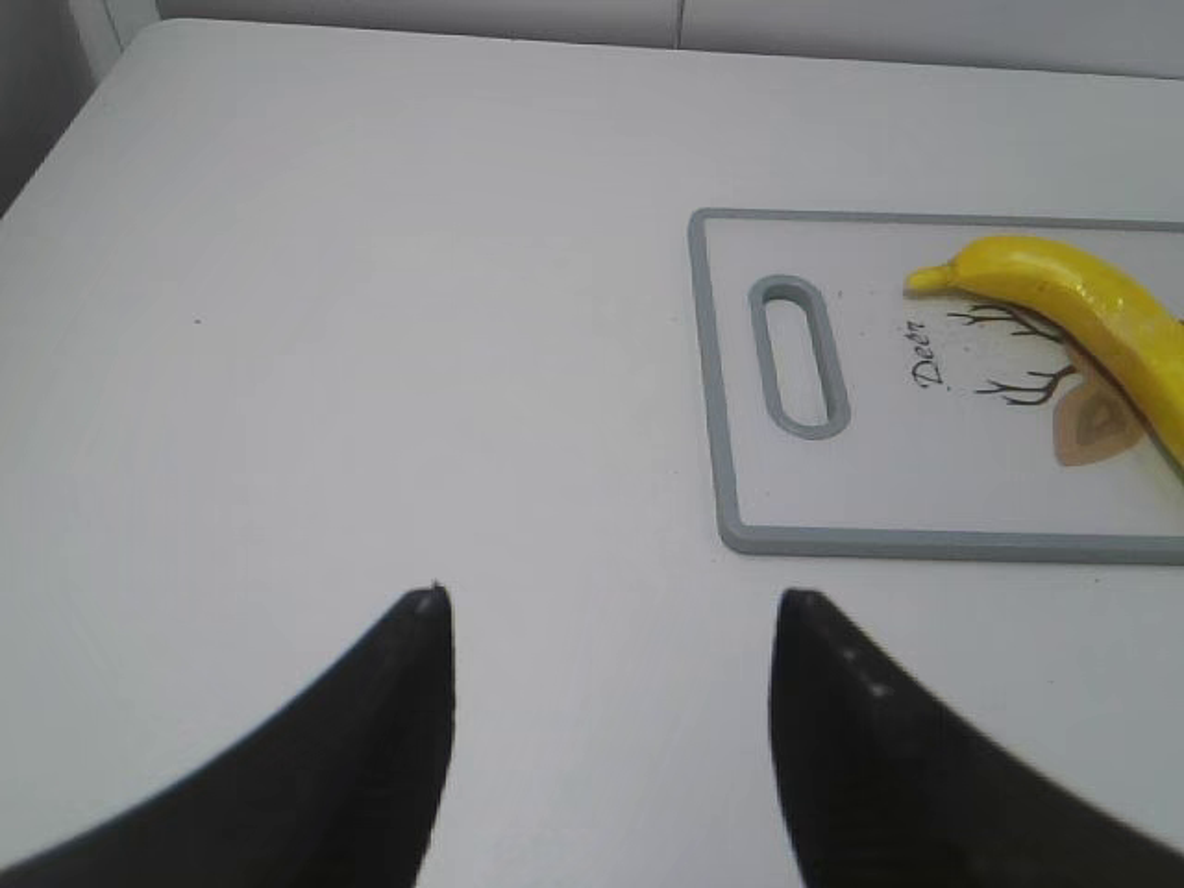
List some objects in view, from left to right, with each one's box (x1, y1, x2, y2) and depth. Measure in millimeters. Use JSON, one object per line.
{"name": "white cutting board", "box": [690, 211, 1184, 564], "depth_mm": 425}
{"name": "yellow banana", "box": [906, 235, 1184, 466], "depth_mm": 446}

